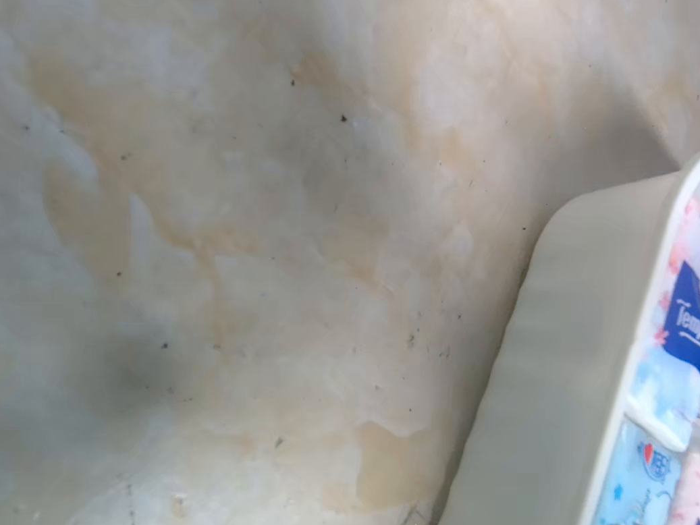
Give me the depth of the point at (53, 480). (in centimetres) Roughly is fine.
12cm.
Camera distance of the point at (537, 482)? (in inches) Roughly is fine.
5in.
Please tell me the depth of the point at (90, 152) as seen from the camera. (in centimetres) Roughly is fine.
12cm.
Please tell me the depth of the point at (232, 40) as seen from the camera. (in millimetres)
136mm.
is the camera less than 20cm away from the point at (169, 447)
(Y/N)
Y.
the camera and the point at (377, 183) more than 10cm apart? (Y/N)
Y.
